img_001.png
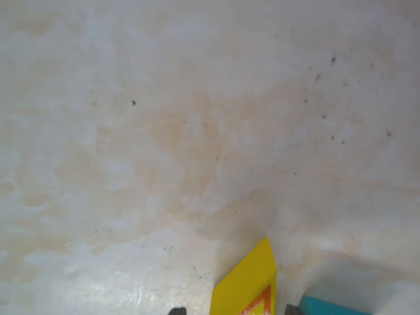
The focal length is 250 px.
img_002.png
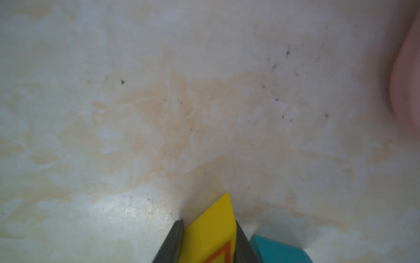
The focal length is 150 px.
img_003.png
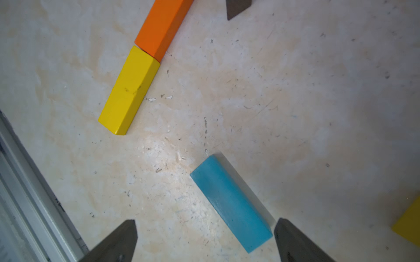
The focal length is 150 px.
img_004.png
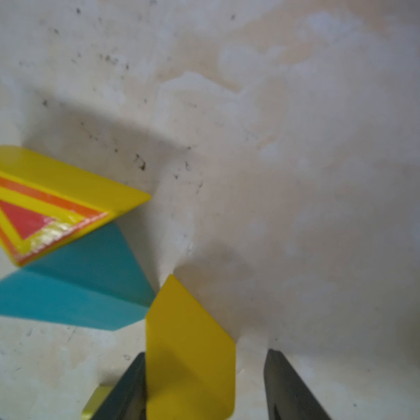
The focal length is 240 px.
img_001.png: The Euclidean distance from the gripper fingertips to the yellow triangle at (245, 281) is 1.4 centimetres.
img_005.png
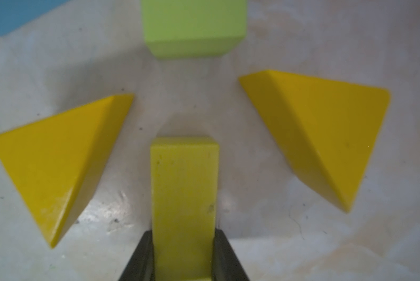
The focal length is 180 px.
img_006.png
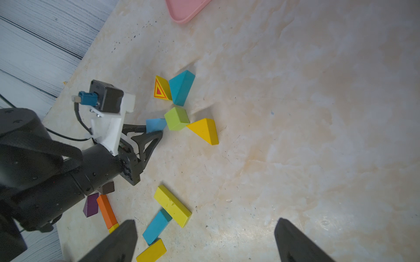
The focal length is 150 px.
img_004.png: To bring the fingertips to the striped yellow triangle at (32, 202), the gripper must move 5.2 centimetres to the left, 6.3 centimetres up and 0.1 centimetres back.
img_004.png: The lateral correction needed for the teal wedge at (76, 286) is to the left.
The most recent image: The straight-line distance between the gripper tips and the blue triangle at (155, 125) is 23.7 centimetres.
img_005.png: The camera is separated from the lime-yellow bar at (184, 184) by 7.3 centimetres.
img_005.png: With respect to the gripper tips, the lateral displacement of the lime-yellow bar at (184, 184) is 0.1 centimetres to the left.
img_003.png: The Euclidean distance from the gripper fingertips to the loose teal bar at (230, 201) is 4.9 centimetres.
